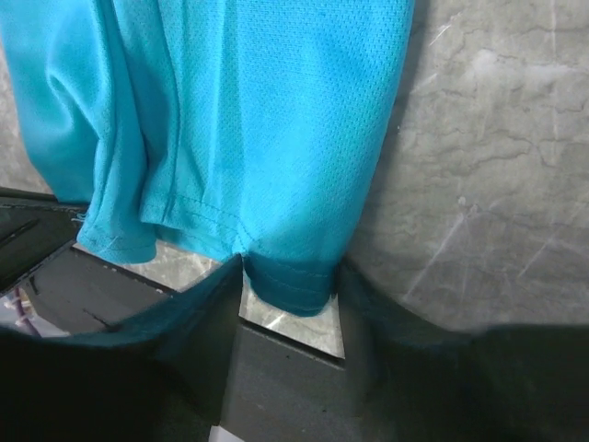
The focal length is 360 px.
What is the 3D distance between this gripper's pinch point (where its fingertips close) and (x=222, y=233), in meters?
0.037

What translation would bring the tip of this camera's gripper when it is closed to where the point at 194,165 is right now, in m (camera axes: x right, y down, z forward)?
(-0.042, -0.042, 0.011)

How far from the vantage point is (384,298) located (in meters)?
0.097

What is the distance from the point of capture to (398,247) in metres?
0.133

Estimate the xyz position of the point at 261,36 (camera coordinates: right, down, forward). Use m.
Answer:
(-0.013, -0.060, 0.119)

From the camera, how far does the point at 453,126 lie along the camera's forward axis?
0.347 ft

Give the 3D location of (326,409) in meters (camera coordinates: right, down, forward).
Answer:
(0.013, 0.104, 0.197)

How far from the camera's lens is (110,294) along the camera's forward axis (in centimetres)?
28.8

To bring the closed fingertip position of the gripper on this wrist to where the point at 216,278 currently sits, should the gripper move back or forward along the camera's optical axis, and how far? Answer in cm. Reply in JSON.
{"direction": "back", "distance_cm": 3.5}

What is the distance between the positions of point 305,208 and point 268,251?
2.5cm

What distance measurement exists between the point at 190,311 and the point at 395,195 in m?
0.076

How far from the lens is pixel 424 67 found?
0.339 ft

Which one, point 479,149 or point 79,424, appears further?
point 479,149

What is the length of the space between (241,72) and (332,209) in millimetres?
59

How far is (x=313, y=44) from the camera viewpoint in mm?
108

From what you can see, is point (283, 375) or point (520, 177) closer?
point (520, 177)

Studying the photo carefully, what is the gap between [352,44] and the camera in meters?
0.102

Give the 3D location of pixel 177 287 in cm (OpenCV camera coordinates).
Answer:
(-8.0, 4.4, 23.2)

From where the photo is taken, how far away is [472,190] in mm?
110

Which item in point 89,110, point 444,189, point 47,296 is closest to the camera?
point 444,189

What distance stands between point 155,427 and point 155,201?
0.414ft

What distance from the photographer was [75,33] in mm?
139

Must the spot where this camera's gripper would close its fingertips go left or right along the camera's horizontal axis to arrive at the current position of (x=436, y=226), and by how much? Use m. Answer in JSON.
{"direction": "right", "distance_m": 0.051}

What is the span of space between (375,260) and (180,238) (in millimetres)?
102

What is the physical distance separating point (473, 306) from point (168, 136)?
0.140 m

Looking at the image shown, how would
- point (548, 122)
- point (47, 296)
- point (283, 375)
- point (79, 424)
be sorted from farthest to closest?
point (47, 296)
point (283, 375)
point (548, 122)
point (79, 424)

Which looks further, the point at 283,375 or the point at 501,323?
the point at 283,375
